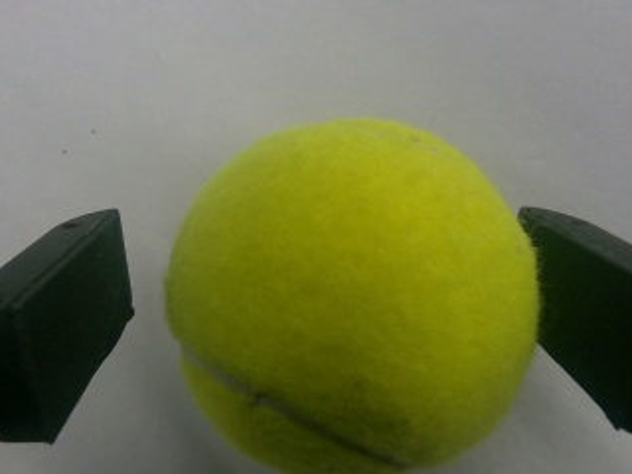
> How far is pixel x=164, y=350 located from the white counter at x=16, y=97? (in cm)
About 8.5 centimeters
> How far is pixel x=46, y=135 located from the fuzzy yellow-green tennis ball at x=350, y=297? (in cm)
About 11.1 centimeters
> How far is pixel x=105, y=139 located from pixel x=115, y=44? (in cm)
About 2.8 centimeters
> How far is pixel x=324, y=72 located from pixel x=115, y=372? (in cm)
About 10.3 centimeters
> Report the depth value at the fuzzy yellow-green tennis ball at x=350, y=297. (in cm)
About 5.3 centimeters
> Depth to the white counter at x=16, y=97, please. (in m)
About 0.119 meters
